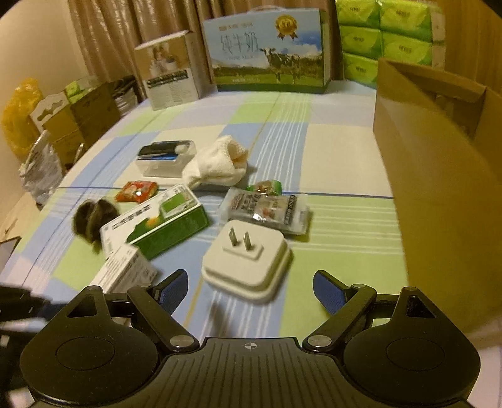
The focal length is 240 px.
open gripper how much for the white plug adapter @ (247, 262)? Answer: roughly 6.4 cm
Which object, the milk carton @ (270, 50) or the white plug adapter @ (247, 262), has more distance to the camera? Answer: the milk carton
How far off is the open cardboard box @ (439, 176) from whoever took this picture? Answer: roughly 11.8 cm
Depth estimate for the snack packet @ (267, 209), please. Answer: roughly 22.3 cm
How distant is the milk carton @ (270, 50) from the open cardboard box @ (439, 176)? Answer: roughly 45.0 cm
